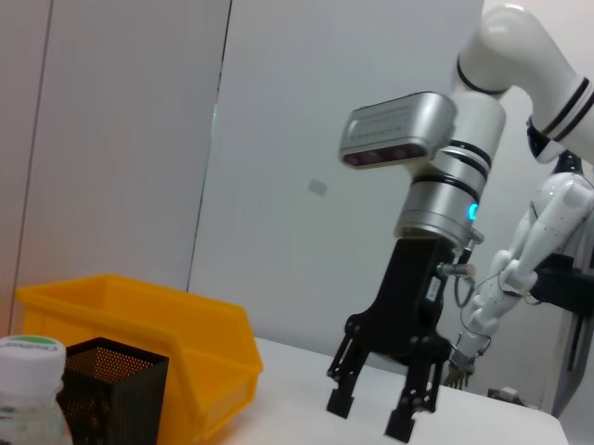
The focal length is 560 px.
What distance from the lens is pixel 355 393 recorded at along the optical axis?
0.754m

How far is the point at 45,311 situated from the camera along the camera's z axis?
1.780ft

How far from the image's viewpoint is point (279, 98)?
93.1 cm

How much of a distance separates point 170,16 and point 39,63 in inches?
10.30

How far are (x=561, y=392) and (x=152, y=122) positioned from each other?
1841mm

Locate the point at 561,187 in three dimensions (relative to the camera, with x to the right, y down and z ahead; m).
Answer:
(0.904, -0.124, 1.904)

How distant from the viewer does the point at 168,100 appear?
0.809 meters

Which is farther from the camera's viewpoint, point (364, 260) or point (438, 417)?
point (364, 260)

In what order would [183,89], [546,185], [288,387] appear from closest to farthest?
[288,387] → [183,89] → [546,185]

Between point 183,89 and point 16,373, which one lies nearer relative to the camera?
point 16,373

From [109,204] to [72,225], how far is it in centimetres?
6.9

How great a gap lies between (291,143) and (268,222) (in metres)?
0.139

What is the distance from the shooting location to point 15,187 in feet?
1.846

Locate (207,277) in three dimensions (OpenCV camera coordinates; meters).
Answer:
(-0.145, 0.092, 0.980)

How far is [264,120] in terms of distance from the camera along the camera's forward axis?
0.940 meters

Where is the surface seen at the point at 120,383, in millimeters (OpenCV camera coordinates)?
(-120, 112, 403)

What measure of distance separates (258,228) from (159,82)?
0.976ft

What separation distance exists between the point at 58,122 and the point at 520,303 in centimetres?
228.9

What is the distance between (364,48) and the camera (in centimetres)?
89.7

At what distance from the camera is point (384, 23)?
2.909 ft

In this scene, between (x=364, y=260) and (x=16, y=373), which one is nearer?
(x=16, y=373)

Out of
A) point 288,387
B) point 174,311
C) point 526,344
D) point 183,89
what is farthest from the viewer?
point 526,344

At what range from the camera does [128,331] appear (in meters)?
0.510
